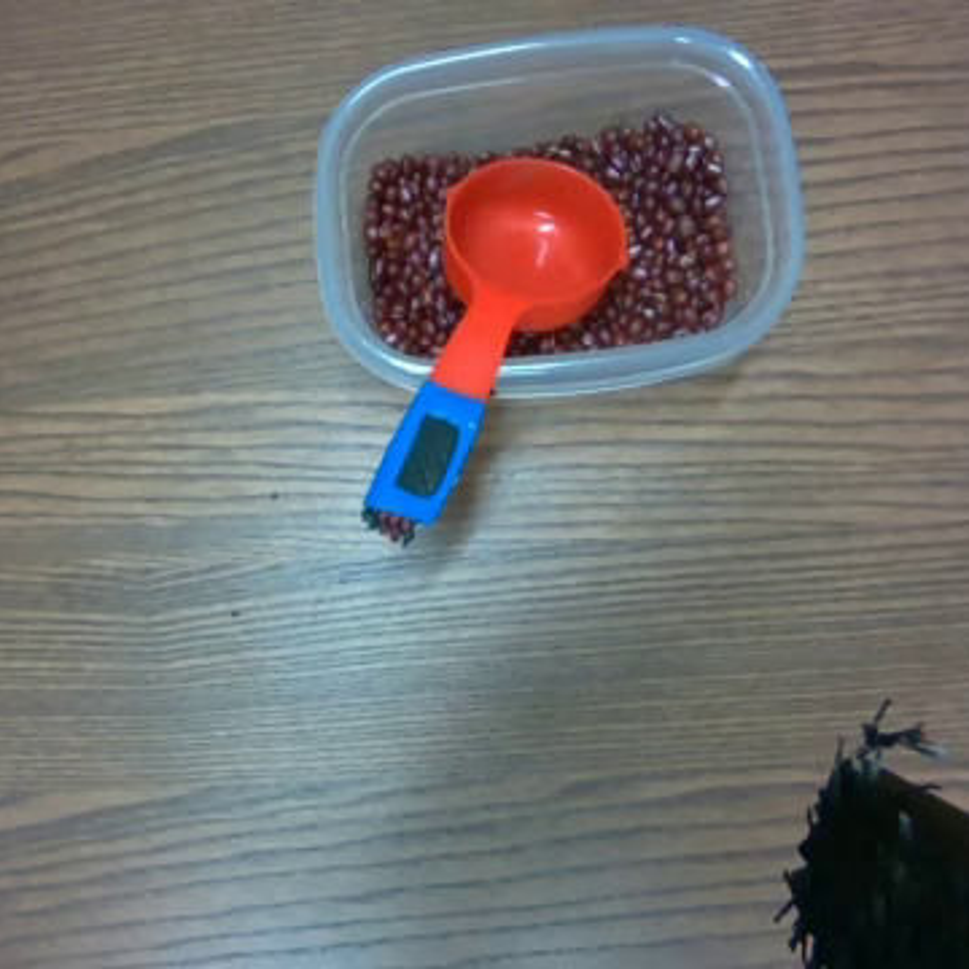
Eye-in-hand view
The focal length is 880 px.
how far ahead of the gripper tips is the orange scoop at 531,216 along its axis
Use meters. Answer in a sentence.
Projected onto the approach axis, the distance from the fingertips to the orange scoop at 531,216 comes to 0.273 m.
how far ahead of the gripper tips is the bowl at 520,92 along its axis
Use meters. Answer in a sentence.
Projected onto the approach axis, the distance from the fingertips to the bowl at 520,92 comes to 0.267 m.
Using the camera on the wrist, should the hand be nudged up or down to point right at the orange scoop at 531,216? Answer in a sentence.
In this camera frame, the fingers aim at the orange scoop at 531,216 once they move up.
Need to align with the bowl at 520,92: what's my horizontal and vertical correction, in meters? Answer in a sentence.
The lateral and vertical move bringing the gripper in line with the bowl at 520,92 is 0.042 m right and 0.068 m up.
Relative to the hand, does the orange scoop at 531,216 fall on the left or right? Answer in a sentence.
For alignment with the orange scoop at 531,216, the direction of travel is right.
